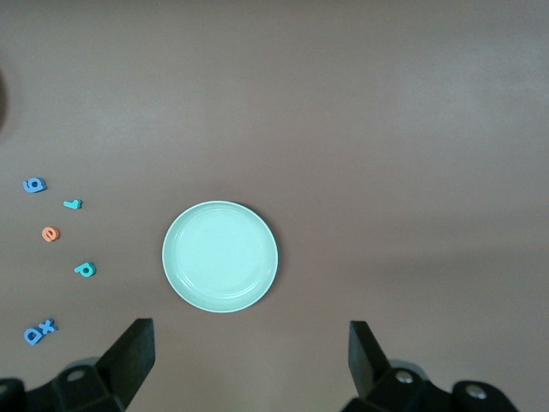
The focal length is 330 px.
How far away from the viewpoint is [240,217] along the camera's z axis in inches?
22.51

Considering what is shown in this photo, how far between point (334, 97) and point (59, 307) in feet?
2.064

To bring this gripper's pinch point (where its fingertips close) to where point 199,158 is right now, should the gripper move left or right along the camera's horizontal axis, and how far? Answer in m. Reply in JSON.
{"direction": "left", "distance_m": 0.121}

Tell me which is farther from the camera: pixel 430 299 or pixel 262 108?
pixel 430 299

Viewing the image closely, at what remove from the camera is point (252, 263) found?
58.4 centimetres

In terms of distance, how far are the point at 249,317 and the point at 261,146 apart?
30.8cm

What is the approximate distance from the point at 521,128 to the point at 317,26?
1.217ft

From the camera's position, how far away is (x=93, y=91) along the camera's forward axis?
55.3 centimetres

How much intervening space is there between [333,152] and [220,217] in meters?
0.221

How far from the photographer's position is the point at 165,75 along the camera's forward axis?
1.787 ft

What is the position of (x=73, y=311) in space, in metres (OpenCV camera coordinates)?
(-0.383, 0.196, 0.620)

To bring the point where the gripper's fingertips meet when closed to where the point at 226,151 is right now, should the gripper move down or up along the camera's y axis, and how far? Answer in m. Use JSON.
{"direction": "up", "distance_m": 0.154}

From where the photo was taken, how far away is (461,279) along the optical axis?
580 mm

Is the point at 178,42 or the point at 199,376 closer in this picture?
the point at 178,42

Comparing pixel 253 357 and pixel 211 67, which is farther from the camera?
pixel 253 357

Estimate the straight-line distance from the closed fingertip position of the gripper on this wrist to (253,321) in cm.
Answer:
46.9

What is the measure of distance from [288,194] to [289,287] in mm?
167

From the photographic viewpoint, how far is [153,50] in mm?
539

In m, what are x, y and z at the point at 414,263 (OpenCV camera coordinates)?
(0.242, 0.098, 0.579)

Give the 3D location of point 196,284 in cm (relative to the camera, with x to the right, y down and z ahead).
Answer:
(-14.2, 13.8, 59.2)

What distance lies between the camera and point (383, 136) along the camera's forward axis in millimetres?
547

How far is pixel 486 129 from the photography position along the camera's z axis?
21.22 inches

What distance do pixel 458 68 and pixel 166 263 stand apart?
22.73 inches

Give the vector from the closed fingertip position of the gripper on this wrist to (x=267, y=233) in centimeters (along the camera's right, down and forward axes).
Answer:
(-0.5, -1.5, 39.9)

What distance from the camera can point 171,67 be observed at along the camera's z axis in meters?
0.542
